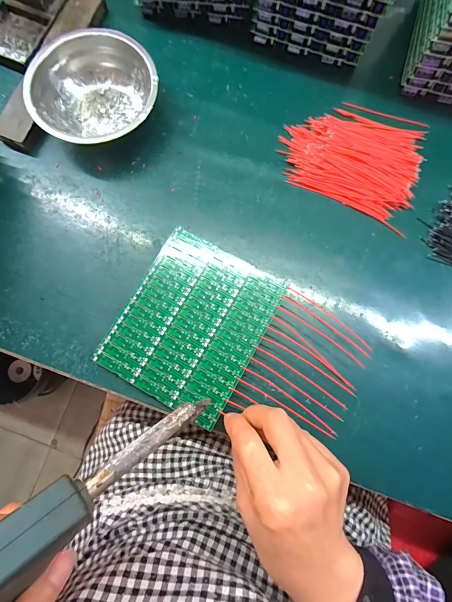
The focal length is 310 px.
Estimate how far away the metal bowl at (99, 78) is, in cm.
32.7
